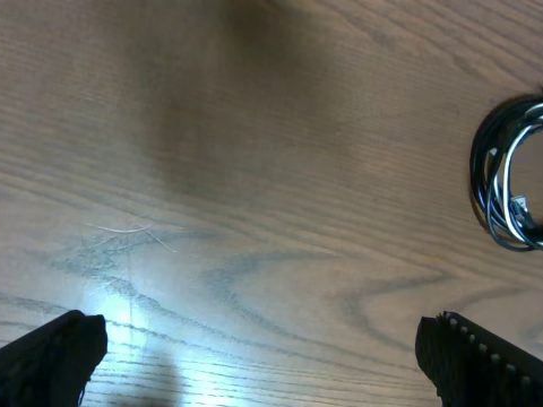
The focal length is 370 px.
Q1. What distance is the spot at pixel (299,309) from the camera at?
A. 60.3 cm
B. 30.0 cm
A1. B

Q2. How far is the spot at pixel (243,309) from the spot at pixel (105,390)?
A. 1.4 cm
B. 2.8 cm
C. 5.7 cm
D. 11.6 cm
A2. D

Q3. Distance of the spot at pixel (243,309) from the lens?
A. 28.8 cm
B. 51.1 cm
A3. A

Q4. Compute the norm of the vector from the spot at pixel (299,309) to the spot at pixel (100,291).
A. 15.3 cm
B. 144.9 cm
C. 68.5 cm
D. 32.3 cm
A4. A

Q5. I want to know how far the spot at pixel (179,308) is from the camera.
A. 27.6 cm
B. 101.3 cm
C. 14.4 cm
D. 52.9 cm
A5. A

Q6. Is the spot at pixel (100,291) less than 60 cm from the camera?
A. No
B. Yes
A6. B

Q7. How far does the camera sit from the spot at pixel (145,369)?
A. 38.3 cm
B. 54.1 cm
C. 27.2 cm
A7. C

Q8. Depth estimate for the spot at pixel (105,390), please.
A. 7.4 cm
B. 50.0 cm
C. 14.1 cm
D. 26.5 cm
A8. D

